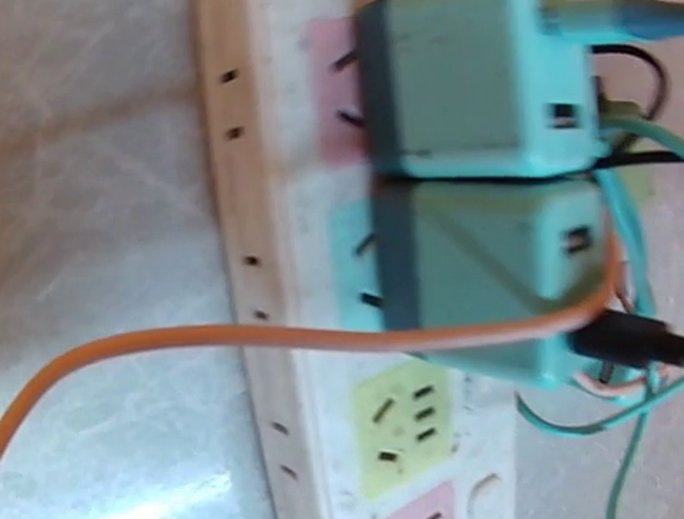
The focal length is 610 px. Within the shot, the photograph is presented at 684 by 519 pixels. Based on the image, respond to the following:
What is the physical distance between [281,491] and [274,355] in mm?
43

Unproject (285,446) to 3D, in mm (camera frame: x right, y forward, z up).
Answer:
(-14, 146, -47)

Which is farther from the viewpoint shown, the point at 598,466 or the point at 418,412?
the point at 598,466

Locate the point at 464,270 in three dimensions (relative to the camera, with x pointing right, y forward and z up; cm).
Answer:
(2.4, 11.9, -0.2)

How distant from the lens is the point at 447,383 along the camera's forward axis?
0.524 feet

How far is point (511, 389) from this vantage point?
17.9 centimetres

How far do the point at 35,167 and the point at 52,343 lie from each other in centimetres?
4.0

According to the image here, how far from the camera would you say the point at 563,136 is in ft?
0.34

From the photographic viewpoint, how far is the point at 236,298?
149 millimetres

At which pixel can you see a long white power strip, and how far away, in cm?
(422, 475), 15.9 cm

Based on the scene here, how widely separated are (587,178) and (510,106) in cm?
2.3

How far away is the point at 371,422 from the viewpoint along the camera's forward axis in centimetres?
14.4

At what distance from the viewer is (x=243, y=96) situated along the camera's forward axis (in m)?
0.13

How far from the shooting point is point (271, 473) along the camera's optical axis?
6.18 inches

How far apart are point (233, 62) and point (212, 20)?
15 millimetres

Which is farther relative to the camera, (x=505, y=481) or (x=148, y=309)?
(x=505, y=481)

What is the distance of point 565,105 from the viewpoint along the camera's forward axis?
0.342 feet

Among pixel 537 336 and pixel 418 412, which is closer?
pixel 537 336
